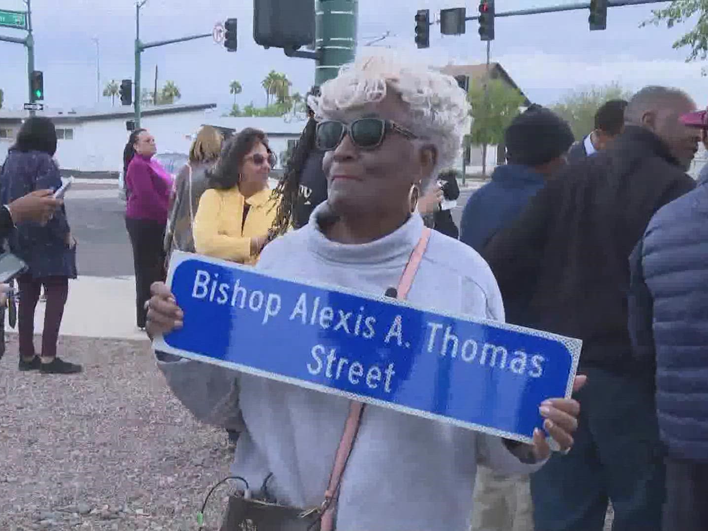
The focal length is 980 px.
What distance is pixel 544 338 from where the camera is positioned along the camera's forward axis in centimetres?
195

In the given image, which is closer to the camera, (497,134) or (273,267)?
(273,267)

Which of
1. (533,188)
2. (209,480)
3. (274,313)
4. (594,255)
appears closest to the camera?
(274,313)

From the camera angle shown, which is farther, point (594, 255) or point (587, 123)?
point (587, 123)

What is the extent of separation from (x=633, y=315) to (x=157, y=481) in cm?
295

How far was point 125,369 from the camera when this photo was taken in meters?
7.75

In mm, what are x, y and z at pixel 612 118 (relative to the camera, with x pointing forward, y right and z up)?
(5224, 1385, 785)

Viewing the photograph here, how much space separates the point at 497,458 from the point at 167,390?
5.50 meters

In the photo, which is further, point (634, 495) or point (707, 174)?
point (634, 495)

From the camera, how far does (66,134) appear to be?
65.0 meters

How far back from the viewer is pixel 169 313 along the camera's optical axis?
2.00m

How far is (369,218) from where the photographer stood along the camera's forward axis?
209cm

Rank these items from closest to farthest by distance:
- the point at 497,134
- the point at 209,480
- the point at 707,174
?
1. the point at 707,174
2. the point at 209,480
3. the point at 497,134

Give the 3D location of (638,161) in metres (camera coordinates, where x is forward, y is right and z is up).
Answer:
(3.49, 1.02, 0.37)

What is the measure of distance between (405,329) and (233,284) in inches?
14.4

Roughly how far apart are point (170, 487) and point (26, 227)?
288 centimetres

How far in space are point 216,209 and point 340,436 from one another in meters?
3.59

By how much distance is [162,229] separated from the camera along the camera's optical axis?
8348mm

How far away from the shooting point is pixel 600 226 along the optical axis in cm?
348

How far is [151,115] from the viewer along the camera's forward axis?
6711 centimetres

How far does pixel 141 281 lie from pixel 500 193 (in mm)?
4915

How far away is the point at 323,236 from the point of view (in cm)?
210

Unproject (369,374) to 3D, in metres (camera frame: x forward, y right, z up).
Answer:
(1.99, 0.03, -0.22)
